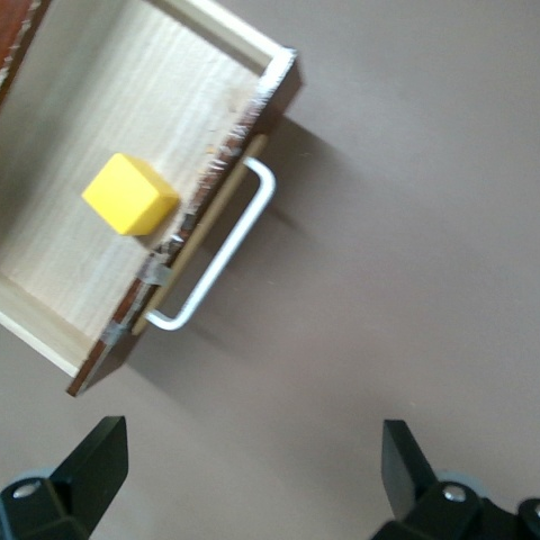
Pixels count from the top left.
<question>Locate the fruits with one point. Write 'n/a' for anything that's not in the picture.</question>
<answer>n/a</answer>
